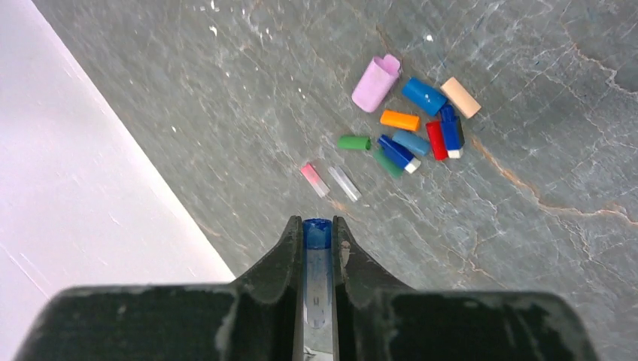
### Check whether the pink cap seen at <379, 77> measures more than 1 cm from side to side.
Yes

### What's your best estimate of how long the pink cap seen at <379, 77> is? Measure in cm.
Roughly 4.5 cm

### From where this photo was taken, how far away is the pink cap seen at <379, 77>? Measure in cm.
Roughly 24.4 cm

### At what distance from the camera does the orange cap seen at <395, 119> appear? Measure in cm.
Roughly 26.5 cm

